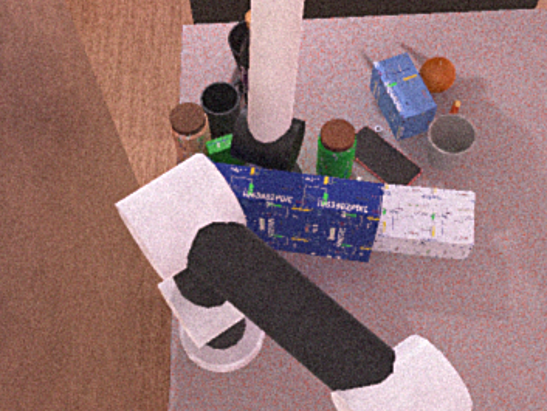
Give me the range from the camera to the box @ (307, 211). Spell it out. one hundred fourteen centimetres
Depth check: which is nearer the camera, the spot at (247, 352) or the mug @ (222, 103)? the spot at (247, 352)
between the spot at (265, 272) and the spot at (400, 298) which is further from camera the spot at (400, 298)
How far does the spot at (470, 241) lie from the point of view of this shot? Spell it out. one hundred twenty-three centimetres
